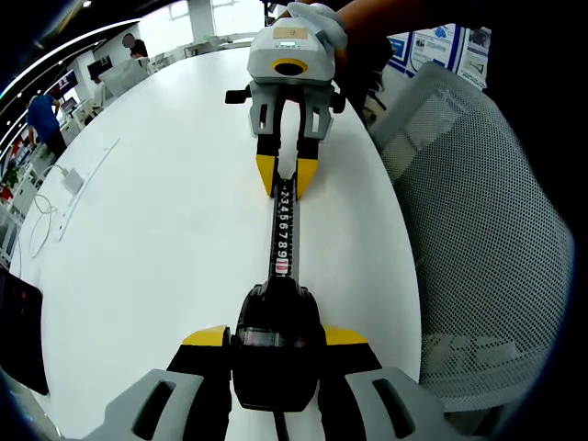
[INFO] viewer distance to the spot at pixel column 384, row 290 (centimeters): 17.0
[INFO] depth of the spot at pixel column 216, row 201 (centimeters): 21.9
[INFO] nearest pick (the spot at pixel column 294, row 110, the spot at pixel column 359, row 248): spot at pixel column 359, row 248
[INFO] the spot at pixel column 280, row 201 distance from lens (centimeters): 20.8
